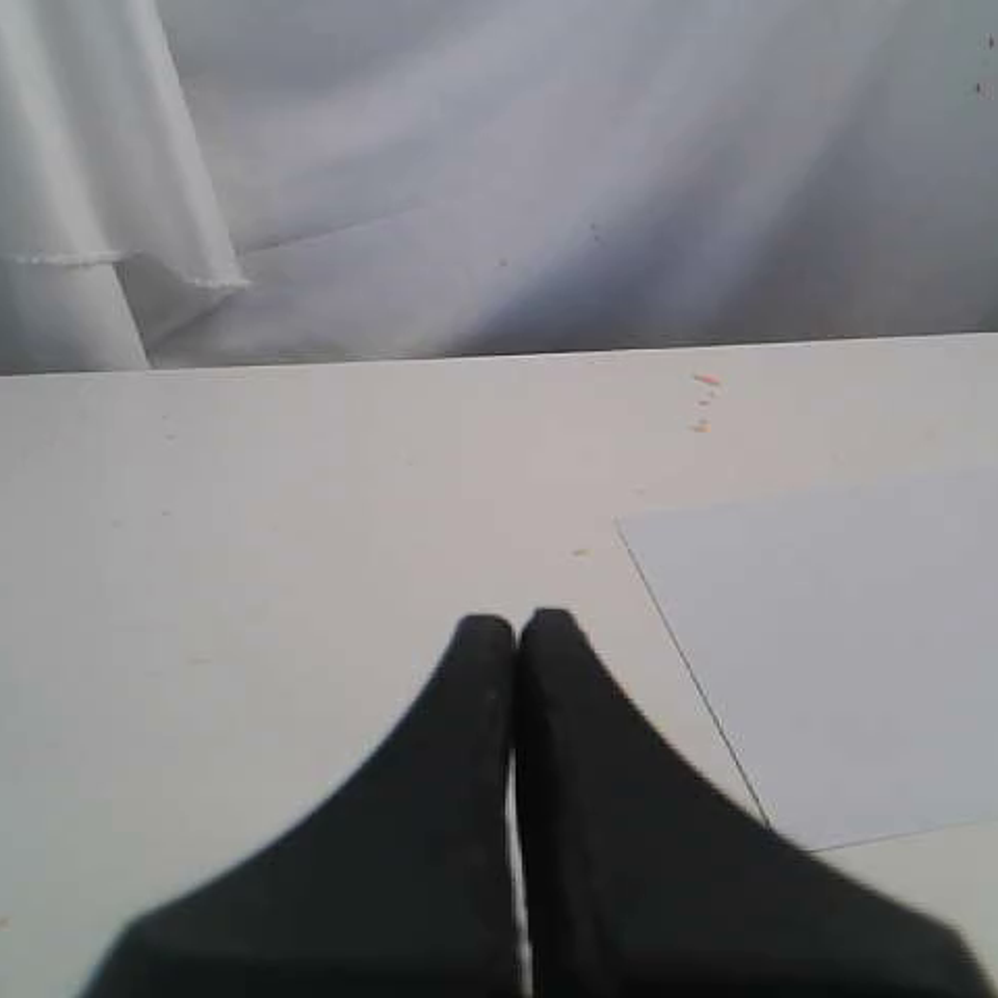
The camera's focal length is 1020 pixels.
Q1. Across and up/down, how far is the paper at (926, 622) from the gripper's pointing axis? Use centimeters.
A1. right: 17.6 and down: 14.9

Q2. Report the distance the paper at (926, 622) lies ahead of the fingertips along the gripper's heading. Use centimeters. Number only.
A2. 28.3

